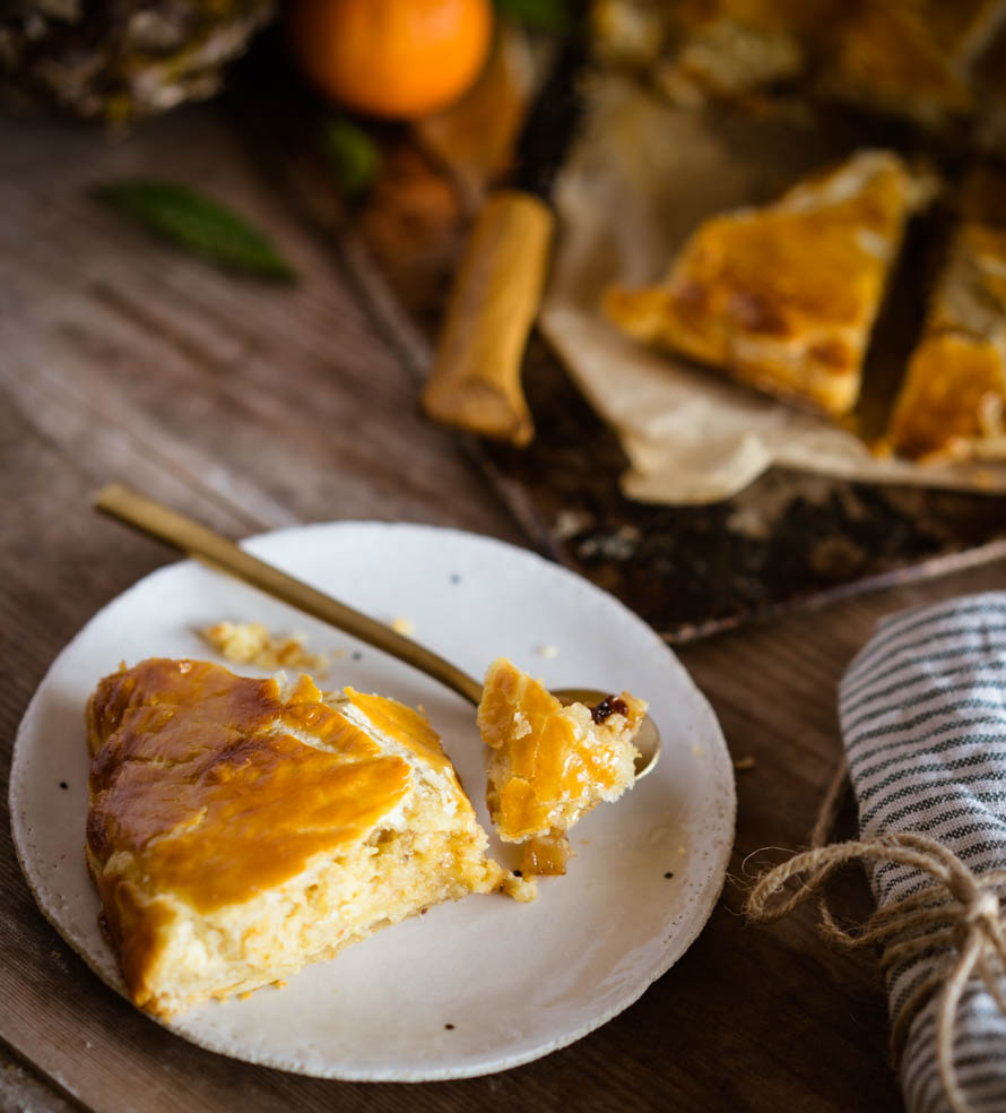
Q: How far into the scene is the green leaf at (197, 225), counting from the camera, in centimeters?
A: It's about 57.5 centimeters away.
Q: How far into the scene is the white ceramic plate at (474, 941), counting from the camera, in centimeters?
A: It's about 37.8 centimeters away.
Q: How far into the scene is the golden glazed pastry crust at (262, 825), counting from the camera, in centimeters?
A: It's about 35.4 centimeters away.
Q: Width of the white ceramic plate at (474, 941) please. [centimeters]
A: It's about 17.2 centimeters across.
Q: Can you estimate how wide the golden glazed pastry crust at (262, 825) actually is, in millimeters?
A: I'd say 87 millimeters.
